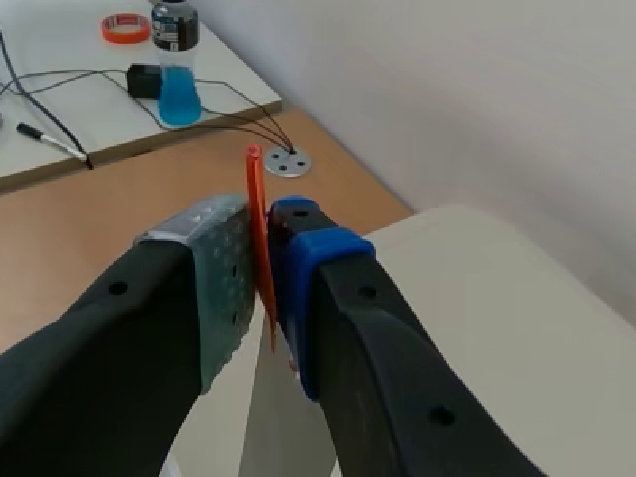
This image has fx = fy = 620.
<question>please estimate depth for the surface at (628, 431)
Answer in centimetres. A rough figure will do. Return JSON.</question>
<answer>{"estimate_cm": 44}</answer>
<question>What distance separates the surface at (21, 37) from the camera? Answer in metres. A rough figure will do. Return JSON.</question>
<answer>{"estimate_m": 1.14}</answer>
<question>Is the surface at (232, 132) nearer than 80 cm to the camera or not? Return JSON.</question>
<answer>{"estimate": false}</answer>
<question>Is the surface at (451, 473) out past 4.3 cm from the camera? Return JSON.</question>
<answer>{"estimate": true}</answer>
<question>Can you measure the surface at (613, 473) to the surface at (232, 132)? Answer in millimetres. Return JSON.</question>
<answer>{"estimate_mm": 759}</answer>
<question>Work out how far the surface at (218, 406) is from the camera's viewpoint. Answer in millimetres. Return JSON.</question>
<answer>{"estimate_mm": 427}</answer>
